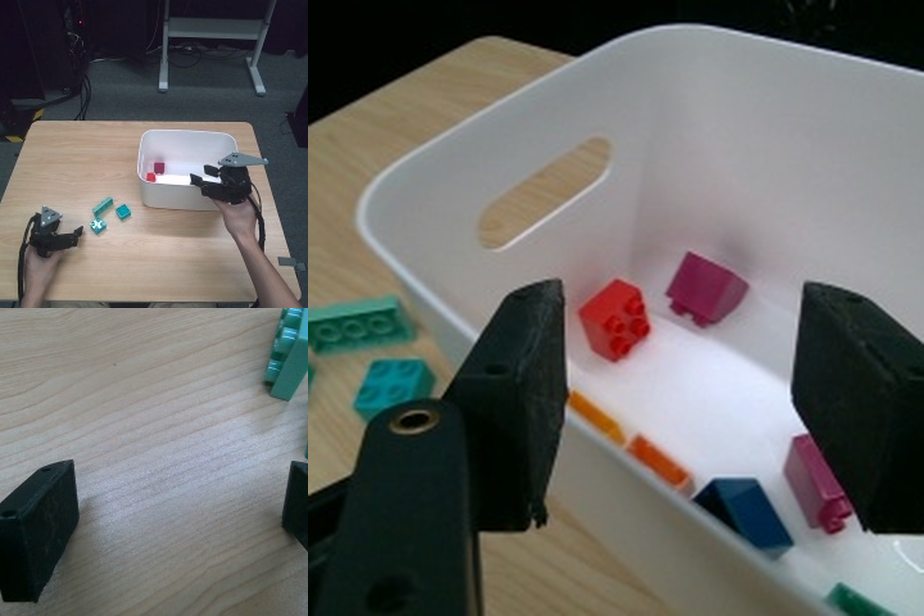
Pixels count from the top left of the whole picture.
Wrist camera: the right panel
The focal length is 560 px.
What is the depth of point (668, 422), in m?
0.28
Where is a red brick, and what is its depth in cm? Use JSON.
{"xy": [614, 317], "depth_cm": 29.4}
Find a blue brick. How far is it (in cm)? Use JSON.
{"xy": [745, 509], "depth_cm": 22.9}
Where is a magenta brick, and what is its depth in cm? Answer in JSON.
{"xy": [707, 286], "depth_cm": 30.9}
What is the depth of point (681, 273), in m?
0.32
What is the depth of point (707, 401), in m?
0.29
